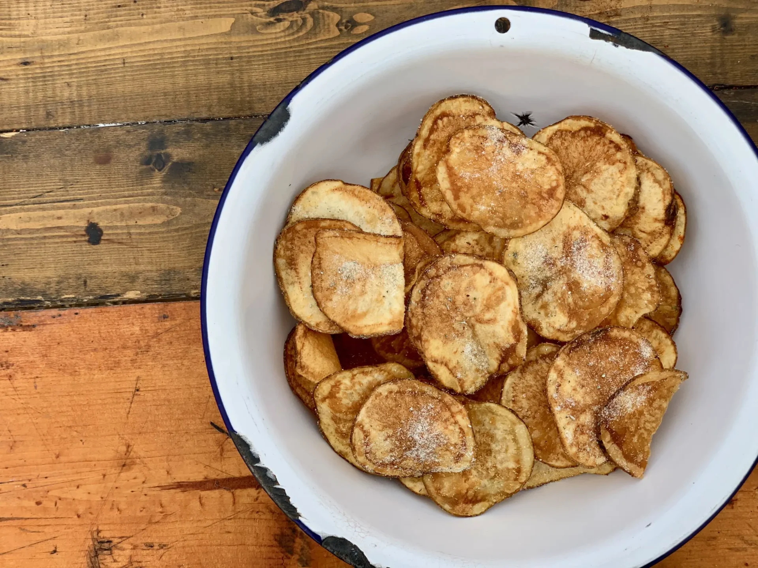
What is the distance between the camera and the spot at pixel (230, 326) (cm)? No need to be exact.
32 centimetres

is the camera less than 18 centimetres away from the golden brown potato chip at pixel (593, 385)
Nope

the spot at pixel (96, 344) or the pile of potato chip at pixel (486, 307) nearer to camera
The pile of potato chip at pixel (486, 307)

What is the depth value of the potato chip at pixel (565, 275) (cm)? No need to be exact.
35 centimetres

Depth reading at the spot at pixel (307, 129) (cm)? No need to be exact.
32 centimetres

